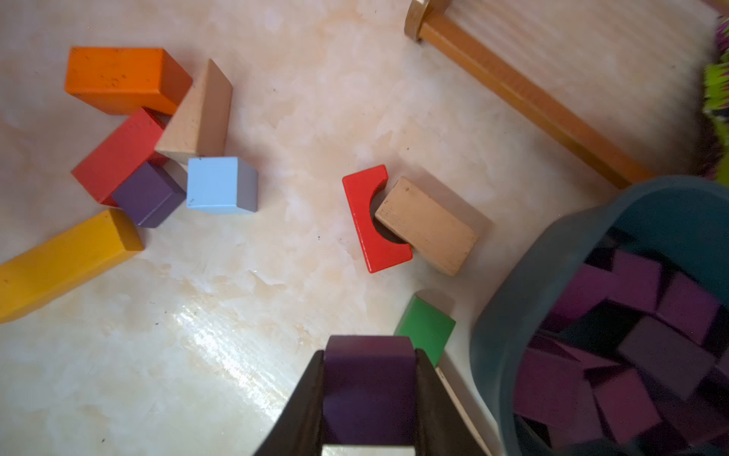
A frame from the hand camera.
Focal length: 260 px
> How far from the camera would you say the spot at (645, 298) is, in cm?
The range from the camera to the spot at (645, 298) is 14.9 cm.
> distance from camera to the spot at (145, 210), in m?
Seen from the camera, the spot at (145, 210) lies at a depth of 0.163 m.
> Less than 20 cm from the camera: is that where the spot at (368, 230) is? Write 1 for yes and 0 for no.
1
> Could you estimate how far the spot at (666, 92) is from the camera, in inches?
In this image, the depth of the spot at (666, 92) is roughly 7.9 in.
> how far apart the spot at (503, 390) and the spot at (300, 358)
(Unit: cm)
As the crow flies, the spot at (503, 390) to the spot at (300, 358) is 12.0 cm.
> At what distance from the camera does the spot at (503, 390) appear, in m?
The z-distance from the camera to the spot at (503, 390) is 0.112 m.
